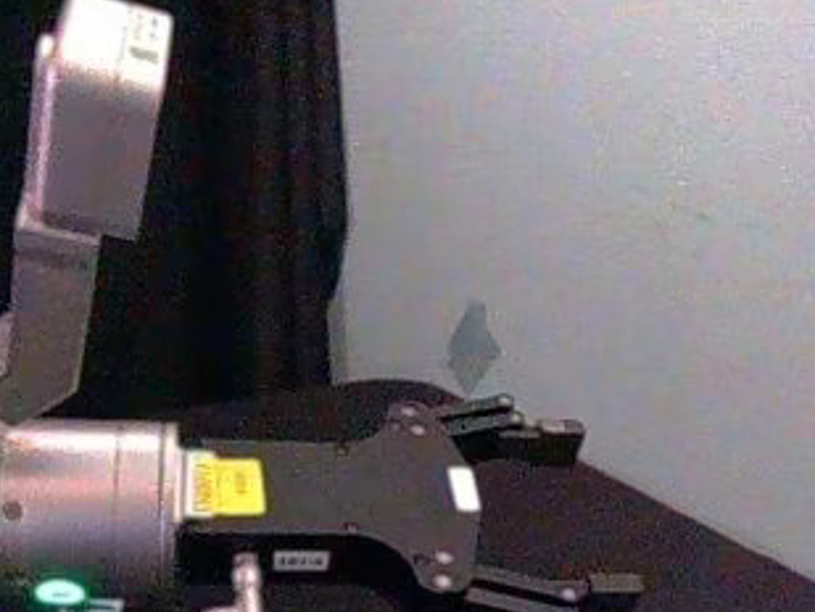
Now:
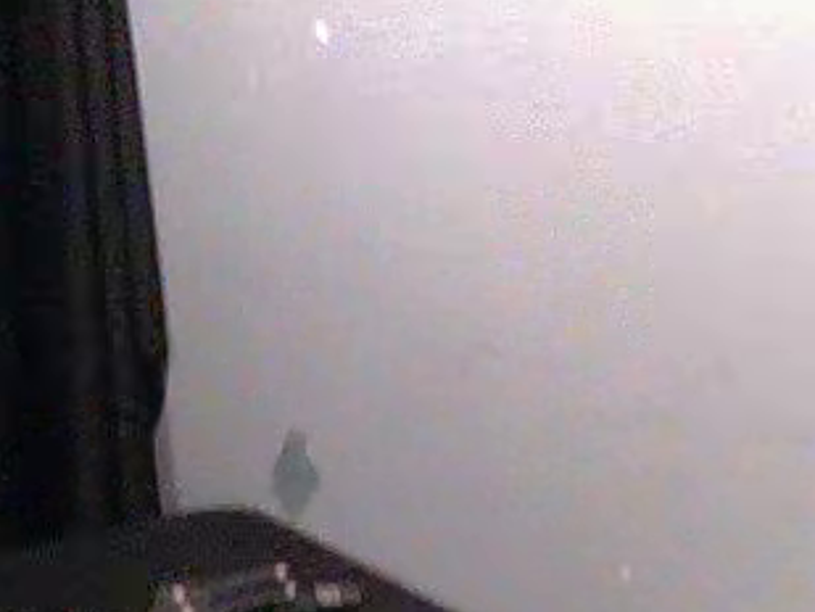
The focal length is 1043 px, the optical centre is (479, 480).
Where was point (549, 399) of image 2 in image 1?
[758, 264]
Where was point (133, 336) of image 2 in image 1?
[314, 202]
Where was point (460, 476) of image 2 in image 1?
[651, 346]
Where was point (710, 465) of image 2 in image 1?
out of view
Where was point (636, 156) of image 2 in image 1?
out of view
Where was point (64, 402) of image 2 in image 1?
[246, 266]
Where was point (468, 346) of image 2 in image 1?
[671, 209]
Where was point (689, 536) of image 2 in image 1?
out of view
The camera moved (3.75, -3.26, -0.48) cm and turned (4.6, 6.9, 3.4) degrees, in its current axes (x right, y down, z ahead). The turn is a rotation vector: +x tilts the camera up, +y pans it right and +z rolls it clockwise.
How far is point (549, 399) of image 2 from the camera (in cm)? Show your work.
Match in image 1: (758, 264)
Lens distortion: small
Corrected for the turn = (758, 264) rotated by (-4.6, -6.9, -3.4) degrees = (614, 342)
Shift in x = 614 - 549 = 65 px
Pixels from centre = 614 - 479 = 135 px
Depth = (focal length * move right - pixels from centre * move ahead) / shift = (1043 * 3.75 - 135 * (-0.48)) / 65 = (3911.25 - (-64.8)) / 65 = 3976.05 / 65 = 61.2 cm
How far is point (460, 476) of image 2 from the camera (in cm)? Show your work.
Match in image 1: (651, 346)
Lens distortion: small
Corrected for the turn = (651, 346) rotated by (-4.6, -6.9, -3.4) degrees = (518, 426)
Shift in x = 518 - 460 = 58 px
Pixels from centre = 518 - 479 = 39 px
Depth = (focal length * move right - pixels from centre * move ahead) / shift = (1043 * 3.75 - 39 * (-0.48)) / 58 = (3911.25 - (-18.72)) / 58 = 3929.97 / 58 = 67.8 cm
